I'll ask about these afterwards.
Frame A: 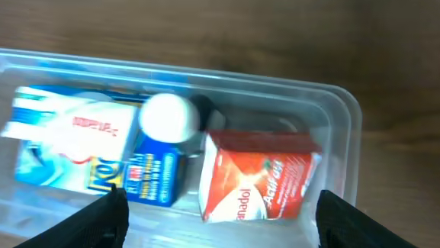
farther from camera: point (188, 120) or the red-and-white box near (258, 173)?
The red-and-white box near (258, 173).
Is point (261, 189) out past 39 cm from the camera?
No.
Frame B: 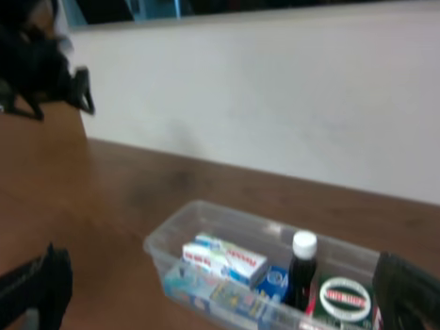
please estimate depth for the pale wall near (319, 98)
64.4 cm.
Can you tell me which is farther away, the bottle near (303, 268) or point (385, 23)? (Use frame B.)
Point (385, 23).
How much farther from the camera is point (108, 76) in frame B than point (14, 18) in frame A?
63.1 cm.
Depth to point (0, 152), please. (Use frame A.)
29.6 cm.
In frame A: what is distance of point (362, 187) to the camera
23.7 cm.
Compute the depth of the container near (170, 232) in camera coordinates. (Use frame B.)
47.5 cm.
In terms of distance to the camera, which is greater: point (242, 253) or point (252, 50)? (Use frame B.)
Point (252, 50).
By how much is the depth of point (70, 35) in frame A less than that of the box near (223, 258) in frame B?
14.5 cm.
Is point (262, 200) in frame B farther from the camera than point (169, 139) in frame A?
Yes.
